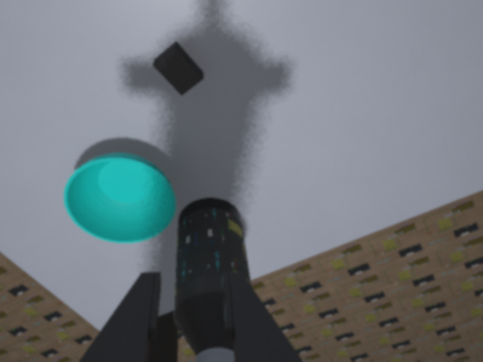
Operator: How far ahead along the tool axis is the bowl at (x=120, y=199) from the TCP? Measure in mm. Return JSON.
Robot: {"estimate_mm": 191}
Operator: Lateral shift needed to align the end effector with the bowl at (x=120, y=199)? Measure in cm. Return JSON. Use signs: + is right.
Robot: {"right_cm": -6.7}
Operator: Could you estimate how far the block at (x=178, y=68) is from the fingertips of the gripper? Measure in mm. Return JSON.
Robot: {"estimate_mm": 180}
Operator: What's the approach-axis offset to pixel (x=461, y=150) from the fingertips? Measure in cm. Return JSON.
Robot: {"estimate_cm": 19.6}
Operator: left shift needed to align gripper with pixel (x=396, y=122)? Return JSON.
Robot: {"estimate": false}
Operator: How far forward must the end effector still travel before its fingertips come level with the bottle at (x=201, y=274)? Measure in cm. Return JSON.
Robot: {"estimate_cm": 11.0}
